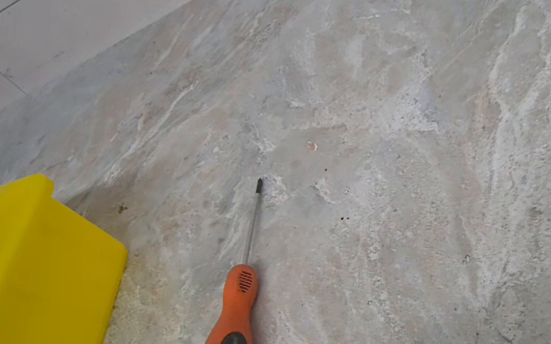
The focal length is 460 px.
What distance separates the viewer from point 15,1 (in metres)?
0.611

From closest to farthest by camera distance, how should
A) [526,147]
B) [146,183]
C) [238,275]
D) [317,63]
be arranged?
[526,147] → [238,275] → [317,63] → [146,183]

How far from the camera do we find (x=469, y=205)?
22.3 cm

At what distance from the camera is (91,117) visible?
545 millimetres

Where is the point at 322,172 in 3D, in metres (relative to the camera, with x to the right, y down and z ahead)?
(0.033, 0.002, 0.300)

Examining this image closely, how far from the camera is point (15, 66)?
65.6 centimetres

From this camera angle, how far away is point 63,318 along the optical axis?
0.320 meters

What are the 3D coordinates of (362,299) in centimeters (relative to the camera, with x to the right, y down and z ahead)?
(4.6, 6.2, 22.9)

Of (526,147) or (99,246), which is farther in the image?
(99,246)

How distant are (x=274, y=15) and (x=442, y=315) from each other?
334 mm

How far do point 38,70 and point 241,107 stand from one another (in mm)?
358

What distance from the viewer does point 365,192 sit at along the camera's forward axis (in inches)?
10.61

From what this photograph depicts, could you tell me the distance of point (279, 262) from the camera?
0.278 meters

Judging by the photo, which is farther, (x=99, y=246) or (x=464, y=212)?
(x=99, y=246)

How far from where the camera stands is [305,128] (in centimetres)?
33.7

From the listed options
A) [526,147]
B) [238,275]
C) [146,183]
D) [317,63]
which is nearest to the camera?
[526,147]

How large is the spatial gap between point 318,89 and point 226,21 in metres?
0.185

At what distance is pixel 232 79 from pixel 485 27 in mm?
223

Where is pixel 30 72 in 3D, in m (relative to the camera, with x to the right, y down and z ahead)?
(-0.270, -0.104, 0.660)

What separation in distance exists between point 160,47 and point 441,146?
37.8 cm

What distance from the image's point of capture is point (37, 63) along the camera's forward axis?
25.69 inches

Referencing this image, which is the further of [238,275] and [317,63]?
[317,63]

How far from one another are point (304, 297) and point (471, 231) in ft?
0.321
